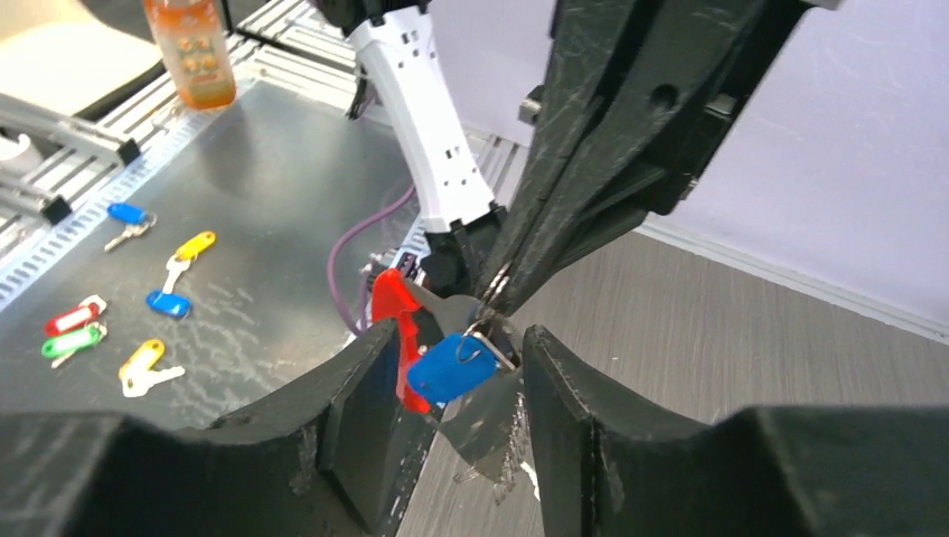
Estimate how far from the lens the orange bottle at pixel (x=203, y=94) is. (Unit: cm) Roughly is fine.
roughly 67 cm
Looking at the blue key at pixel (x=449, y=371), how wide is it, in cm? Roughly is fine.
roughly 2 cm
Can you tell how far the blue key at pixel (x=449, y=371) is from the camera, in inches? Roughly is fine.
roughly 7 in
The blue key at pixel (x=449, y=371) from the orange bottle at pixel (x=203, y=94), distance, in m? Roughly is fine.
roughly 0.69 m
